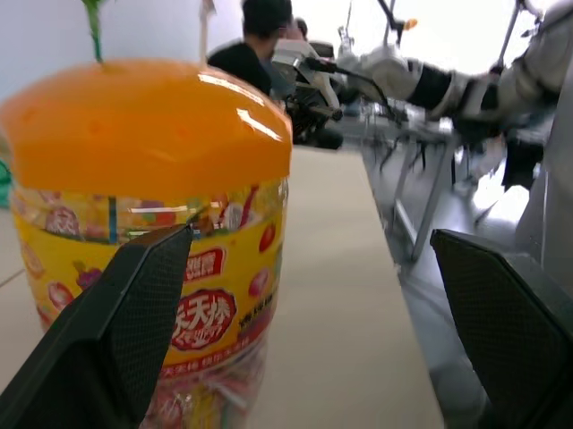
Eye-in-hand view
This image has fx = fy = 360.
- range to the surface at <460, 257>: 0.086 m
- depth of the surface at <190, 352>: 0.155 m
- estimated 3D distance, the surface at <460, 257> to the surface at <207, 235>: 0.086 m
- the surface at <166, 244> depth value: 0.081 m
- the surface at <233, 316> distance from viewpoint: 0.157 m
